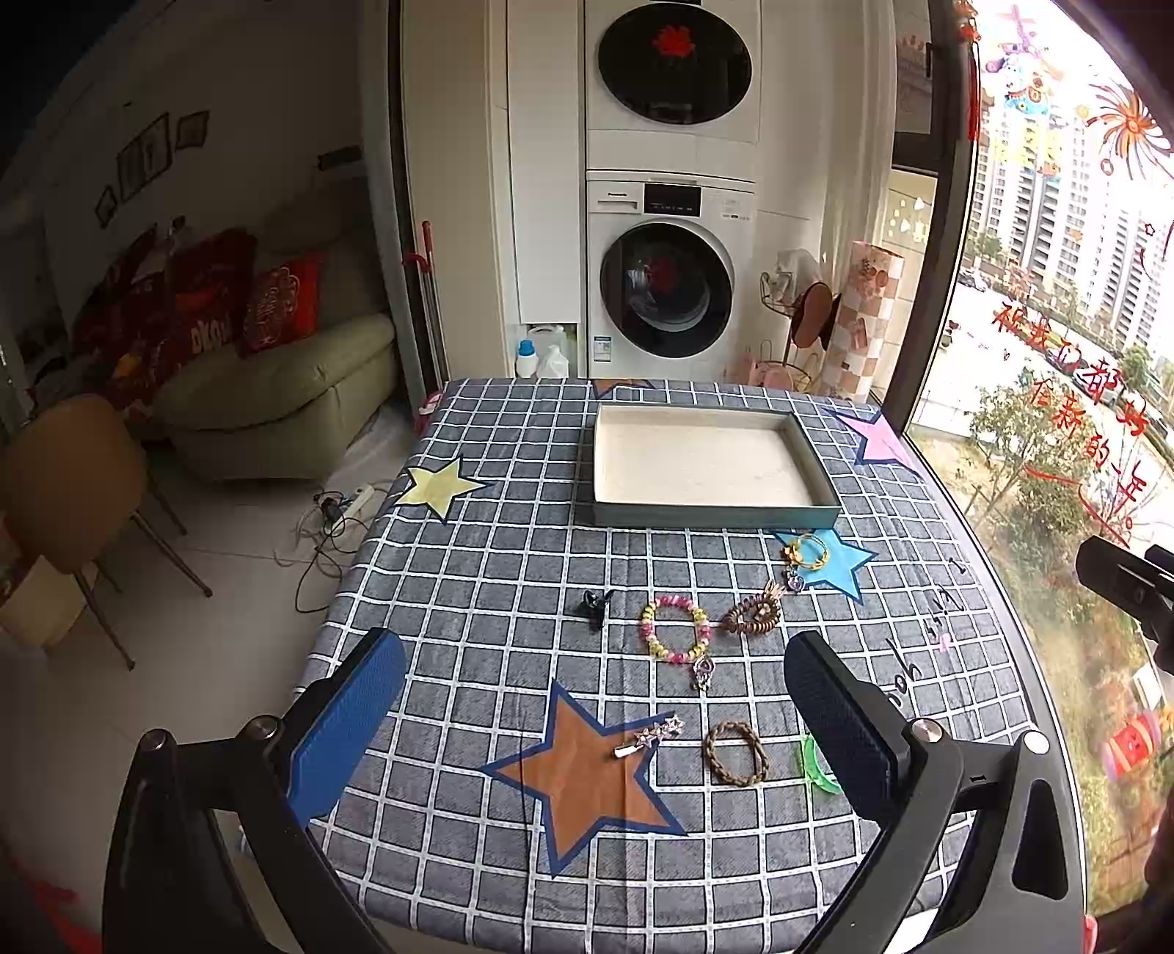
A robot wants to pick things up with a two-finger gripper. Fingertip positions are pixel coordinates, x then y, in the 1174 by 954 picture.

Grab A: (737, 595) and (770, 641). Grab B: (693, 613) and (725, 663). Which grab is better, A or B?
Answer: A

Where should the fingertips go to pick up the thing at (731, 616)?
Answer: [[735, 596], [768, 644]]

